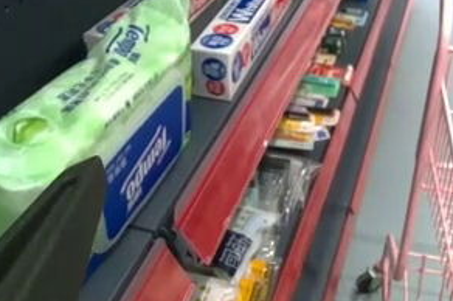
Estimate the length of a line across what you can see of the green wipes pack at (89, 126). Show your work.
True size ≈ 8.5 cm
Edges: (53, 80), (146, 196)
Size in the image = sqrt((146 - 53)^2 + (196 - 80)^2) = 149 px
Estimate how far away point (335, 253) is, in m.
1.32
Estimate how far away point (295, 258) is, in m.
0.86
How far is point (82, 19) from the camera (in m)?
0.58
